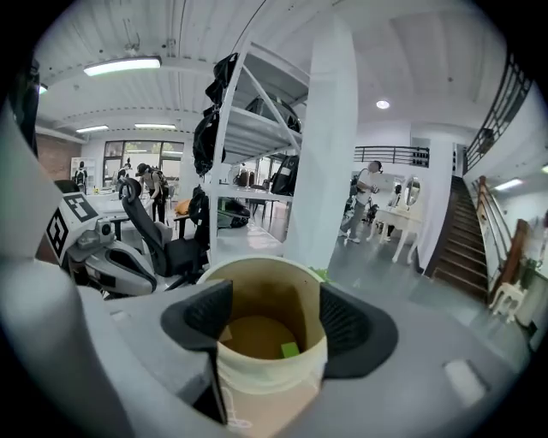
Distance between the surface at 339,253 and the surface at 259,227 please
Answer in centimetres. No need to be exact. approx 141 centimetres
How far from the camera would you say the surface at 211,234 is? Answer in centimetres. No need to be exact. I'd say 59 centimetres.
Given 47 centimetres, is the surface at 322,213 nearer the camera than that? no
